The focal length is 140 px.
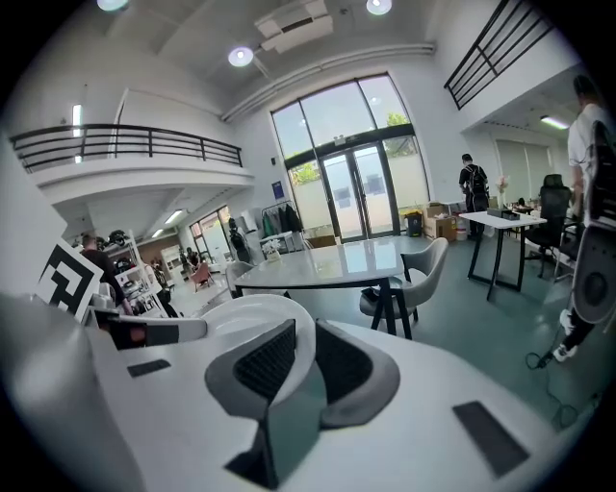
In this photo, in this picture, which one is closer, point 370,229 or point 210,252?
point 370,229

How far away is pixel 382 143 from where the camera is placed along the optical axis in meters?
2.86

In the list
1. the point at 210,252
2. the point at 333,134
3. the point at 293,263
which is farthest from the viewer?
the point at 210,252

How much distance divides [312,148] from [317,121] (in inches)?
30.94

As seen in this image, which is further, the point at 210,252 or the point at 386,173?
the point at 210,252

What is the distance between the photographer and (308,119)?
3.15 meters

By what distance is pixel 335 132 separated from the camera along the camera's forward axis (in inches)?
121.78

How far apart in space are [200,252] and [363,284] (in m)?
7.15

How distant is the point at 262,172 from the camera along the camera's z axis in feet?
12.04

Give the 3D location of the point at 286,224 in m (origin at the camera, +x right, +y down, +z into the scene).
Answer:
(-0.550, -0.618, 3.659)

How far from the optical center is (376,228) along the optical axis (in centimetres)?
352.1

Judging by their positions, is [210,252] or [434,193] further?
[210,252]

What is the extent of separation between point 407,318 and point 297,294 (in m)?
1.55

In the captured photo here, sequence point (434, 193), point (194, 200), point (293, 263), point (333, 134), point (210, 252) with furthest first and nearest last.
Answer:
point (210, 252)
point (194, 200)
point (333, 134)
point (434, 193)
point (293, 263)

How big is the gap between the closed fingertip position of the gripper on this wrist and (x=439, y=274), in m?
0.81

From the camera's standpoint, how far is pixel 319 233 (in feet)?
13.19

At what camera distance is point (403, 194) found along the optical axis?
3069 mm

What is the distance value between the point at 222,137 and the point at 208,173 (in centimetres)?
160.0

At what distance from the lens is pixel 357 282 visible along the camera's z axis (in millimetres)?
633

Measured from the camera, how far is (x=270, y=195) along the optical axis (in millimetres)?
3796

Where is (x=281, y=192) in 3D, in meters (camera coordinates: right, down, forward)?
(-0.701, -1.493, 3.698)

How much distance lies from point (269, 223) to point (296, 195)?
3.566ft

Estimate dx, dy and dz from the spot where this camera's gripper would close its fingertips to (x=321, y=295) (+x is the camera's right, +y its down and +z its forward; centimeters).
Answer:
(19.1, 56.0, 173.0)

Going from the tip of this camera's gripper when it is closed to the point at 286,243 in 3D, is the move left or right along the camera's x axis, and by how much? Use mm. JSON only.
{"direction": "left", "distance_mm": 439}

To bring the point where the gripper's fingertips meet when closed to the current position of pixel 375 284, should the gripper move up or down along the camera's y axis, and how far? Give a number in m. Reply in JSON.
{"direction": "down", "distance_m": 0.114}

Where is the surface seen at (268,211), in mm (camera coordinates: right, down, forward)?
(-1075, -993, 3790)

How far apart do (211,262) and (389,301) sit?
6.79 m
